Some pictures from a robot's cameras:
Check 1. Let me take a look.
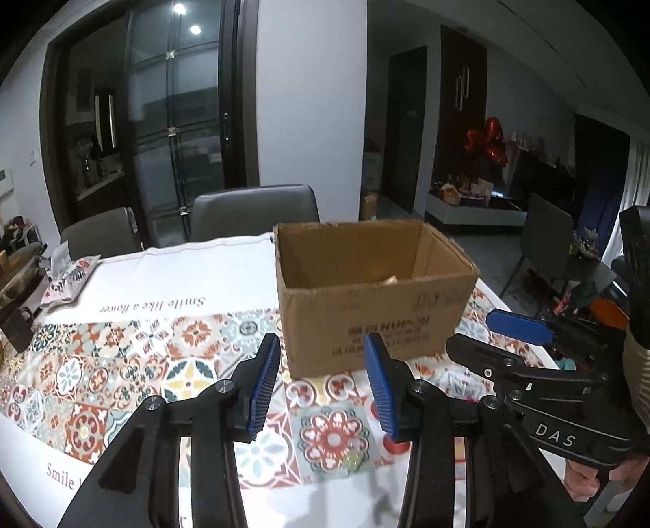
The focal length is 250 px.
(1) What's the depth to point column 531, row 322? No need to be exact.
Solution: Around 13 cm.
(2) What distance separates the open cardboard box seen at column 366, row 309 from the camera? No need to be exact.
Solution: Around 25 cm.
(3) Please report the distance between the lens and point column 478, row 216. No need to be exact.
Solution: Around 219 cm.
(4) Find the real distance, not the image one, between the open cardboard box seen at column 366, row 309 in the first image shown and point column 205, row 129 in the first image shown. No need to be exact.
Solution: Around 142 cm.
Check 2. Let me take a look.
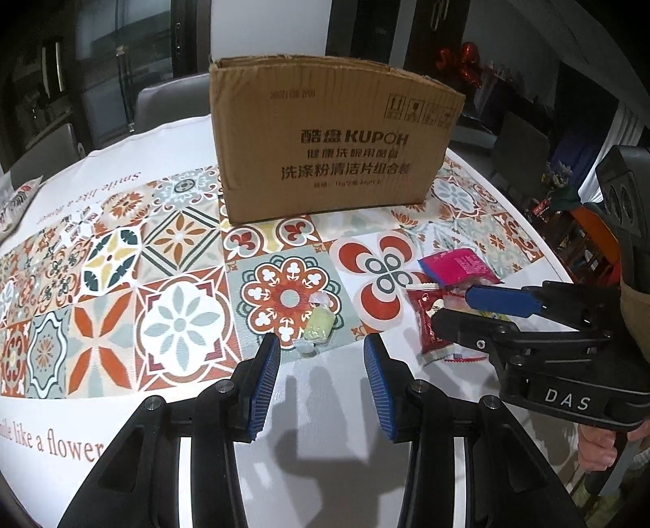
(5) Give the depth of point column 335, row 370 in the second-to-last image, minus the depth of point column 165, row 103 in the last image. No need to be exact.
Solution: -11 cm.
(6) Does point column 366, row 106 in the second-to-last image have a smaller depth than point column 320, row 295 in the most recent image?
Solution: No.
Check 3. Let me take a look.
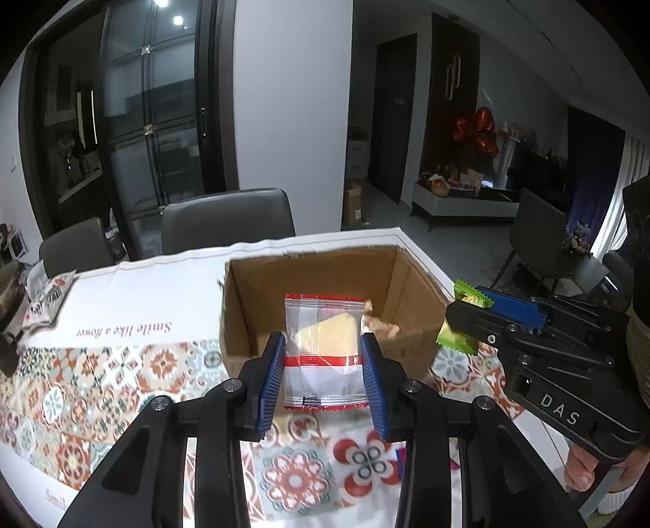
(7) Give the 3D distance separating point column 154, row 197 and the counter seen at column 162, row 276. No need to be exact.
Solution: Around 107 cm.
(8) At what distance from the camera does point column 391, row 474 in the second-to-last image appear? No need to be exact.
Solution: Around 12 cm.
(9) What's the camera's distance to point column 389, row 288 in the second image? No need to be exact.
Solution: Around 21 cm.
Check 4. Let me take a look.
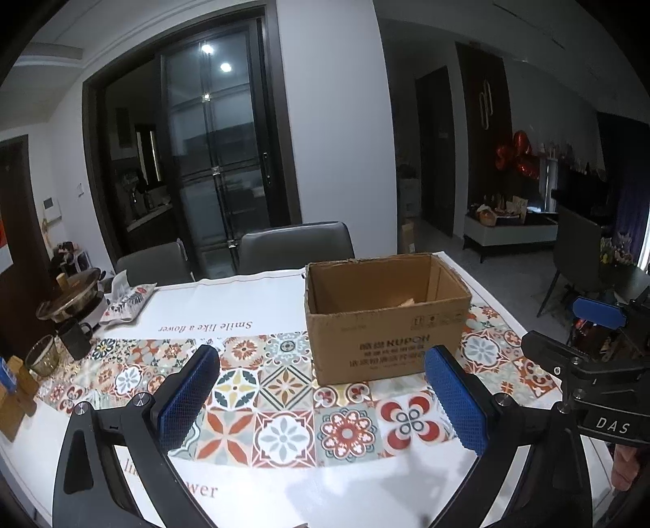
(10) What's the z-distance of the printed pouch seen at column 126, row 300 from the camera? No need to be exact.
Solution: Around 59 cm.
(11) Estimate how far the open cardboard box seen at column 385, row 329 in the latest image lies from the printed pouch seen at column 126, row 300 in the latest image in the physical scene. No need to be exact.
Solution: Around 73 cm.
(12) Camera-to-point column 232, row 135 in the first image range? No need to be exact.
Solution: Around 117 cm.
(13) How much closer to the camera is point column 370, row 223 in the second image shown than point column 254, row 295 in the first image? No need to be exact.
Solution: 20 cm.
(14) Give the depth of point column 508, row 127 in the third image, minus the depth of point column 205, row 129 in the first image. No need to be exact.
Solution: 80 cm.
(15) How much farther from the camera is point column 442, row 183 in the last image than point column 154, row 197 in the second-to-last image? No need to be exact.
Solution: 151 cm.
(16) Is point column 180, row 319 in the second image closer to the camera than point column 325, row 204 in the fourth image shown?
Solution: Yes.
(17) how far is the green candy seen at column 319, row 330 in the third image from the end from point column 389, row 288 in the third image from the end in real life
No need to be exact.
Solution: Around 8 cm.
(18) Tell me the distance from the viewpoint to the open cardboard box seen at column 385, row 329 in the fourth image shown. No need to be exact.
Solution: Around 32 cm.
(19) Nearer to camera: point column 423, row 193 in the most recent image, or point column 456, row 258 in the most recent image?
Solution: Point column 456, row 258 in the most recent image.
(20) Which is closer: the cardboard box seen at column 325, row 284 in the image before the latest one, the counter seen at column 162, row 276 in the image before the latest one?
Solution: The cardboard box.
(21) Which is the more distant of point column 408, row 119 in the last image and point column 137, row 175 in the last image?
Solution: Point column 408, row 119 in the last image.
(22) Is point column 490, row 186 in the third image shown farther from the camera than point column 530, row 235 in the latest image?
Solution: Yes.
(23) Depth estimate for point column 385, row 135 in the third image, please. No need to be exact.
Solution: Around 277 cm.
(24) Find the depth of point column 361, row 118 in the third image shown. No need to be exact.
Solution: Around 301 cm.
